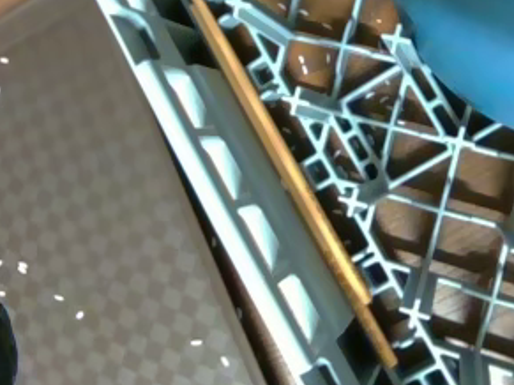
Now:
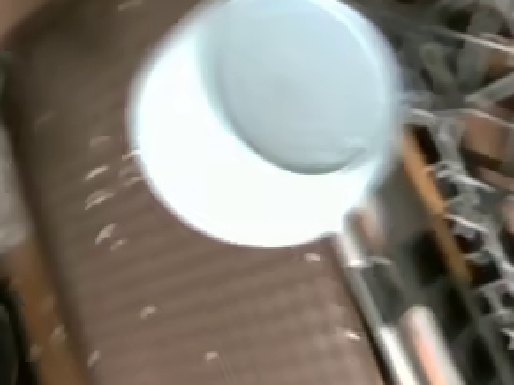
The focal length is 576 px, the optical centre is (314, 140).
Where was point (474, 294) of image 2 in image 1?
[406, 383]
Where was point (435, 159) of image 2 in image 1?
[360, 248]
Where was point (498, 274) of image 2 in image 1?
[432, 359]
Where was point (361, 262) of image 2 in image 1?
[305, 366]
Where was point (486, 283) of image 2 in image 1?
[419, 370]
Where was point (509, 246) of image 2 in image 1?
[434, 328]
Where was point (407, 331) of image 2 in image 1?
out of view
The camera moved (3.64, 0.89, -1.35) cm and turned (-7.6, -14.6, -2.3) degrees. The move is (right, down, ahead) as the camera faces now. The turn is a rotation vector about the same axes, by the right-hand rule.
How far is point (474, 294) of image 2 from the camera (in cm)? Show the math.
In image 1: (406, 383)
Lens distortion: small
With the camera's turn undone = (406, 383) rotated by (7.6, 14.6, 2.3) degrees = (549, 318)
Parallax in x = 549 - 474 = 75 px
Pixels from centre = 549 - 314 = 235 px
Depth = (focal length * move right - pixels from centre * move ahead) / parallax = (576 * 3.64 - 235 * (-1.35)) / 75 = (2096.64 - (-317.25)) / 75 = 2413.89 / 75 = 32.2 cm
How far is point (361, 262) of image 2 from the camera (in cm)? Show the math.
In image 1: (305, 366)
Lens distortion: small
With the camera's turn undone = (305, 366) rotated by (7.6, 14.6, 2.3) degrees = (444, 289)
Parallax in x = 444 - 361 = 83 px
Pixels from centre = 444 - 314 = 130 px
Depth = (focal length * move right - pixels from centre * move ahead) / parallax = (576 * 3.64 - 130 * (-1.35)) / 83 = (2096.64 - (-175.5)) / 83 = 2272.14 / 83 = 27.4 cm
